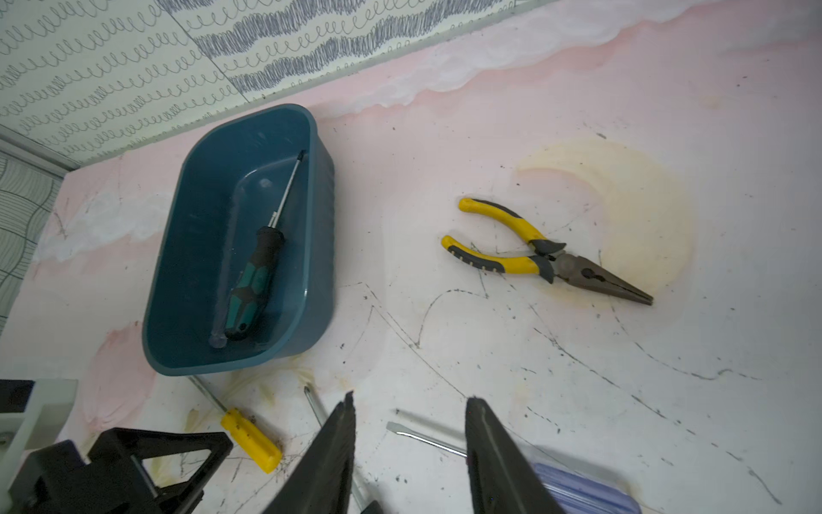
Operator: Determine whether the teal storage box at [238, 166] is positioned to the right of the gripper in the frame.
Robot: Nope.
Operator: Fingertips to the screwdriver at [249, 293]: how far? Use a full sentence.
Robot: The distance from the fingertips to the screwdriver at [249, 293] is 23.8cm.
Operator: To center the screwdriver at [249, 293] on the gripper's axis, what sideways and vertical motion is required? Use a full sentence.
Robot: In gripper coordinates, pointing the fingers straight at the screwdriver at [249, 293] calls for a shift of 15.4cm to the left and 7.0cm down.
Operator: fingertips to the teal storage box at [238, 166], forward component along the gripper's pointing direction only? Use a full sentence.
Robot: The forward distance from the fingertips along the gripper's pointing direction to the teal storage box at [238, 166] is 29.9cm.
